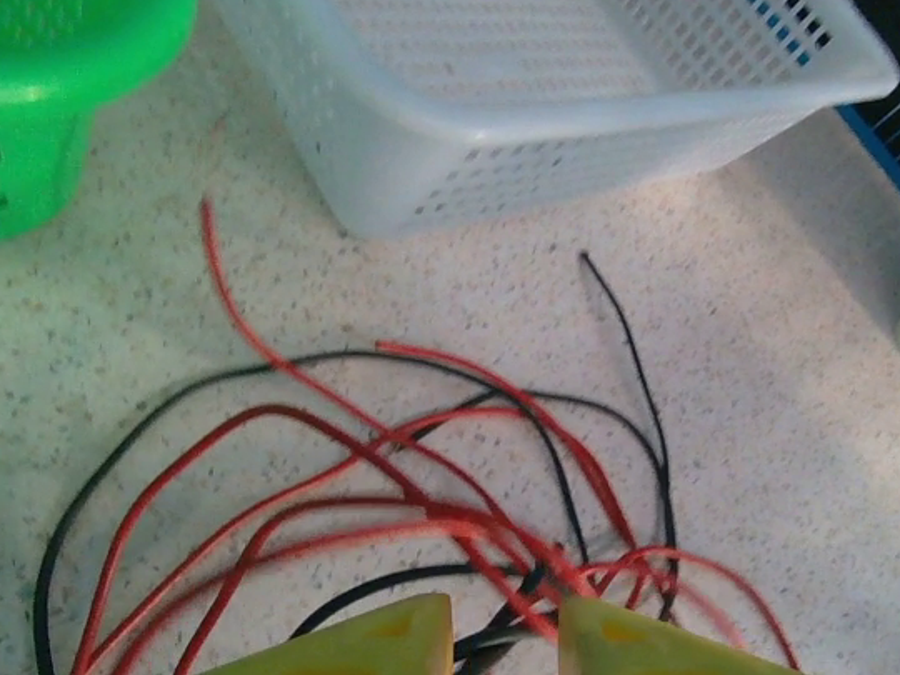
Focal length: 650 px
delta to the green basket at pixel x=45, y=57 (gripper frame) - 10.2 cm left, 7.5 cm up and 9.1 cm forward
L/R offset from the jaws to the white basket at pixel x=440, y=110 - 1.8 cm left
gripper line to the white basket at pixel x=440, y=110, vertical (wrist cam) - 6.2 cm up
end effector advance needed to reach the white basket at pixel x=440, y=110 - 12.4 cm
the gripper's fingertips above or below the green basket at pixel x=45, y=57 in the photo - below
